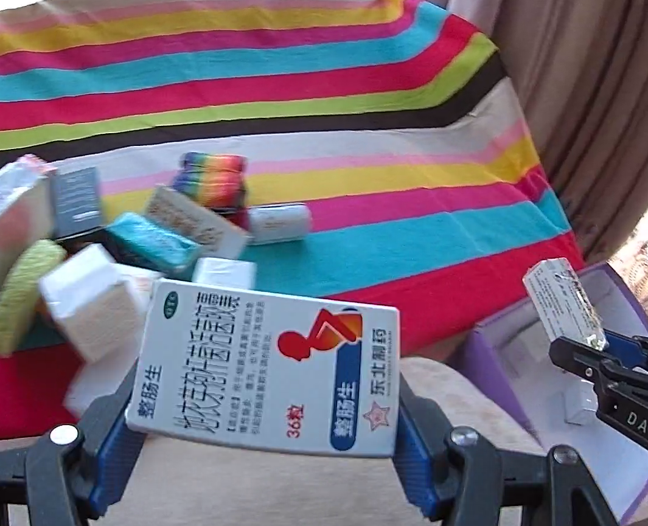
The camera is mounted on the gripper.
1. If I'm looking through this camera, how far away is the spot at pixel 319,159?
Roughly 15.9 inches.
2. Camera distance of the spot at pixel 290,312?
Roughly 3.7 inches.
3. Is the spot at pixel 38,7 in excess of 8 inches from the lens?
Yes.
4. Measure the straight-line distance from the spot at pixel 290,312 to the spot at pixel 111,282.
Roughly 4.4 inches.
5. From this vantage point, how far off is the spot at pixel 303,358?
Roughly 3.5 inches.
6. How far away does the spot at pixel 135,397 sit from the point where this was shot?
Roughly 3.0 inches.
7. If I drew a straight line from the spot at pixel 38,7 to the spot at pixel 361,371, how long would it be?
Roughly 26.5 inches.
